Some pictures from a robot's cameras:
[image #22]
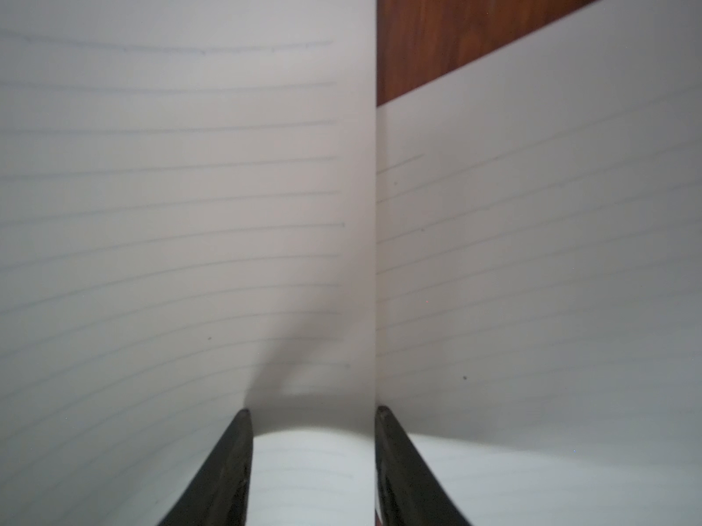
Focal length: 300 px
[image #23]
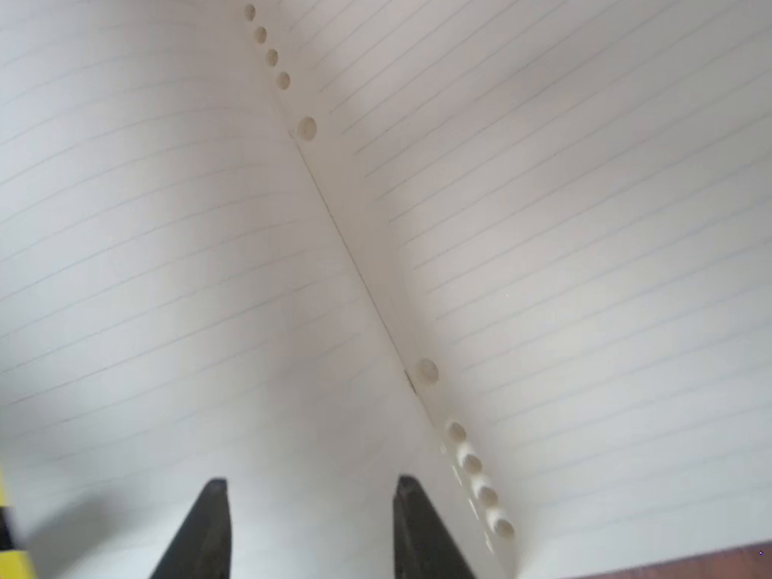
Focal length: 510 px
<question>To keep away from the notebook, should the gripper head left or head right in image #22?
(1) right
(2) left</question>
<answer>(1)</answer>
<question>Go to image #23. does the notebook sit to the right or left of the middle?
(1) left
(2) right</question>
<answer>(2)</answer>
